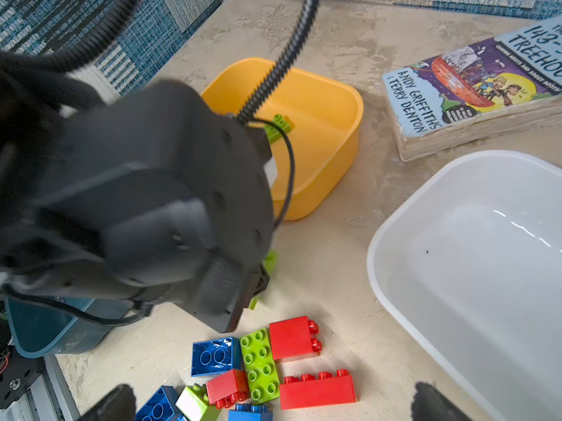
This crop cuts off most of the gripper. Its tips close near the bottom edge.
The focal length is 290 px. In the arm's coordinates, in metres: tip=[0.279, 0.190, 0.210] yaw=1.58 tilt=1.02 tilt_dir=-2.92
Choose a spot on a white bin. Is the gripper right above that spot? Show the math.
White bin: pixel (510, 277)
Spot straight below the gripper: (345, 415)
Error right in the picture ≈ 0.158 m
Error up in the picture ≈ 0.102 m
Picture right, in the arm's axes = (cos(yaw), sin(yaw)) = (cos(1.58), sin(1.58)) = (-0.009, 1.000)
Picture up, in the arm's axes = (-sin(yaw), cos(yaw)) = (-1.000, -0.009)
Move = error right × picture right + error up × picture up = 0.158 × (-0.009, 1.000) + 0.102 × (-1.000, -0.009) = (-0.103, 0.157) m
Goal = tip + move = (0.279, 0.190) + (-0.103, 0.157) = (0.176, 0.347) m
Length of the move = √((-0.103)² + 0.157²) = 0.188 m
Lined up (within 0.02 m)? 0.188 ≥ 0.02, so no
